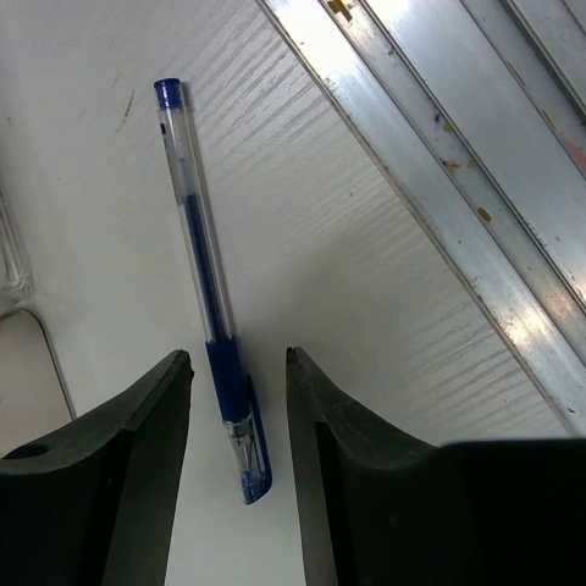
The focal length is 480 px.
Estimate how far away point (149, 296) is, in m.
0.17
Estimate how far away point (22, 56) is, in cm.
15.8
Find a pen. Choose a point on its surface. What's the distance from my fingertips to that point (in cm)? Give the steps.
Where the fingertips would meet: pixel (238, 359), depth ≈ 14.9 cm
Pen: pixel (241, 414), depth ≈ 17.0 cm
Forward = object depth − fingertip depth = 17.0 − 14.9 = 2.1 cm
Right of the fingertips ≈ 0.0 cm
Down from the fingertips ≈ 2.2 cm
Total distance = √(forward² + right² + down²) = √(2.1² + 0.0² + 2.2²) = 3.0 cm
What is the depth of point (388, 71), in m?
0.14
